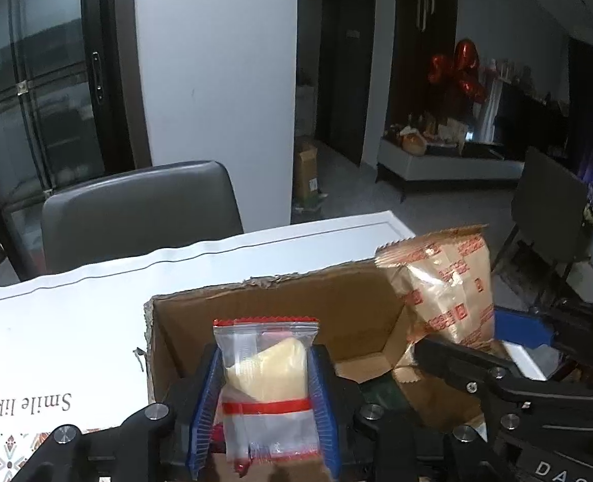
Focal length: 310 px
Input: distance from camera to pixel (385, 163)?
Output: Around 239.5 centimeters.
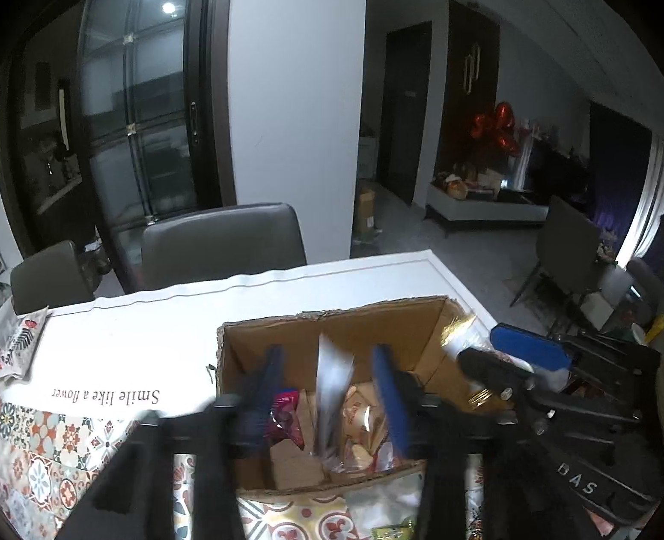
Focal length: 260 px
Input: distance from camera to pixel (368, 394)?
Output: Around 31.2 centimeters.
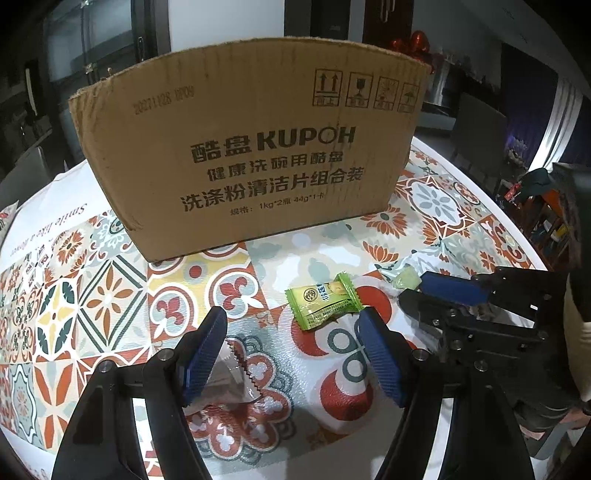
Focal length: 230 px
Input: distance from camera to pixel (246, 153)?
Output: Around 12.3 centimeters.
